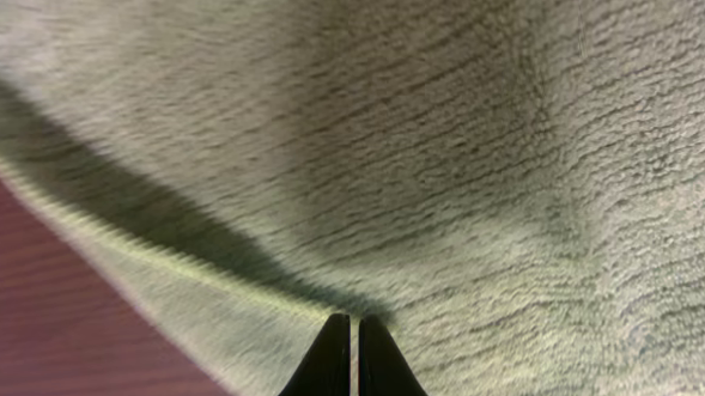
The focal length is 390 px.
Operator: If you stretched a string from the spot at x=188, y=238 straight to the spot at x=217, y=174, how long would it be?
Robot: 2.4 centimeters.
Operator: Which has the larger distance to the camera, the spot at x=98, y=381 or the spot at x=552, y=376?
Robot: The spot at x=98, y=381.
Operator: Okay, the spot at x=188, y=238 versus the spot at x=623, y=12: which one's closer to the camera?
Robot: The spot at x=623, y=12.
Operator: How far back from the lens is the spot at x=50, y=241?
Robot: 13.0 centimeters.
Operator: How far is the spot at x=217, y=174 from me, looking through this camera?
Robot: 11.6 centimeters.
